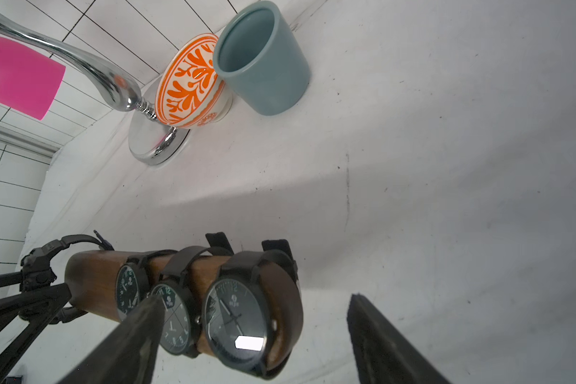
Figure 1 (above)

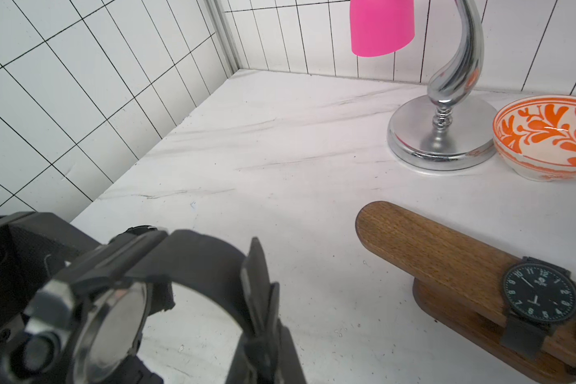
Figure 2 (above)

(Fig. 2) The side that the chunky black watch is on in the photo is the right.
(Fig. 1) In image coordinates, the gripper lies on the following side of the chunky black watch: right.
